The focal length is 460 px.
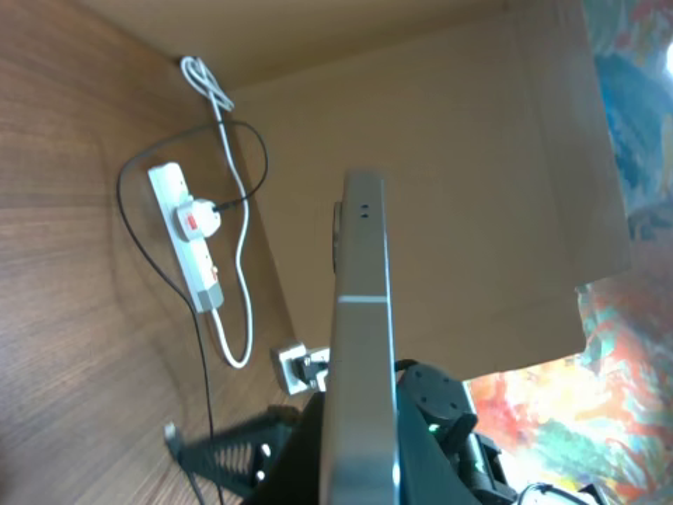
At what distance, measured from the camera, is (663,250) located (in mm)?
2392

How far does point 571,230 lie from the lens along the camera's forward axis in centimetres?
97.6

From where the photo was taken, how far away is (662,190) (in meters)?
2.349

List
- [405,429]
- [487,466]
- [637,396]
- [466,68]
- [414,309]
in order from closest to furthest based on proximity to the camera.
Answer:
1. [405,429]
2. [487,466]
3. [466,68]
4. [414,309]
5. [637,396]

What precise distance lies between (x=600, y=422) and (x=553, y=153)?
2.288 meters

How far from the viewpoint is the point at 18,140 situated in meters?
0.400

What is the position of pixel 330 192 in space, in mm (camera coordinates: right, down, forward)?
(-13, -132, 1010)

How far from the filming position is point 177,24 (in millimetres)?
666

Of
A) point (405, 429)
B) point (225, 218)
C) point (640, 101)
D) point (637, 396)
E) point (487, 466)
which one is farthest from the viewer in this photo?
point (637, 396)

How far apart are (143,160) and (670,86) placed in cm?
269.7

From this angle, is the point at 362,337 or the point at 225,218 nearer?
the point at 362,337

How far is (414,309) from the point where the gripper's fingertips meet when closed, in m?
0.959

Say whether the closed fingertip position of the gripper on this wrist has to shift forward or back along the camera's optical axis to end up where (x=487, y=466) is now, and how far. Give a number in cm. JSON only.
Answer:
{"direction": "forward", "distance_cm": 30.8}

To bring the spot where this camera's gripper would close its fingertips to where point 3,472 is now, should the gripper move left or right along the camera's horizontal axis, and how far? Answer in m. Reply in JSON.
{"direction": "left", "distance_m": 0.225}

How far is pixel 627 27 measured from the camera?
2243 millimetres

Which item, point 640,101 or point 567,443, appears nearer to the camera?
point 640,101

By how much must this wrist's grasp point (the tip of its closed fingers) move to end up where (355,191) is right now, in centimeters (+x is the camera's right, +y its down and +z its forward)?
(0.1, -4.9, 2.0)

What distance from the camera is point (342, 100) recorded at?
0.983m

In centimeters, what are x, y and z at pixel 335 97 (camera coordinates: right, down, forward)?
(-0.1, -33.5, 98.5)

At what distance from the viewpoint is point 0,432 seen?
1.040 ft

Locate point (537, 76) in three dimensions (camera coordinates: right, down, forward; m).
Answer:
(0.420, -0.368, 0.924)

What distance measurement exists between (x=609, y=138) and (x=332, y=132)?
59.0 cm

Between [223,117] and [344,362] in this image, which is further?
[223,117]

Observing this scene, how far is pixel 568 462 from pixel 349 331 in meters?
3.147

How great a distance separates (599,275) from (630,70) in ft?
6.155

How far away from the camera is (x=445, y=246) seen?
39.50 inches
